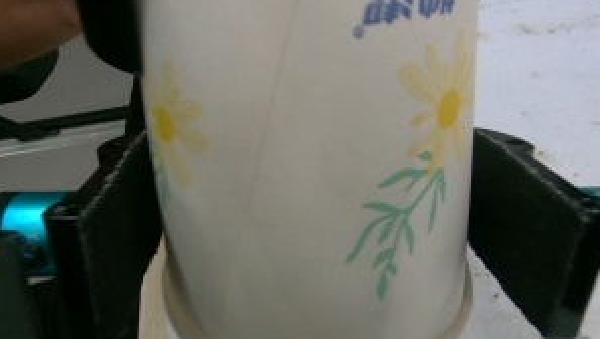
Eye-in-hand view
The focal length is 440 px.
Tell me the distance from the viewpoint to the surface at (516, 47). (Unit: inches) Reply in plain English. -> The camera is separated from the surface at (516, 47) by 13.1 inches.
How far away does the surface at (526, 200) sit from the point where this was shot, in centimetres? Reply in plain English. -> The distance from the camera to the surface at (526, 200) is 8.8 centimetres.
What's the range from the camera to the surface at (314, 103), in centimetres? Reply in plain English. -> The estimated depth of the surface at (314, 103) from the camera is 6.8 centimetres.
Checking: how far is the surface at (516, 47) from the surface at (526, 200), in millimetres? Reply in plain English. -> The vector from the surface at (516, 47) to the surface at (526, 200) has a length of 288 millimetres.
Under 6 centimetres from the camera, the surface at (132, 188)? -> no
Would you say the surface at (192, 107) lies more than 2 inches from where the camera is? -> yes
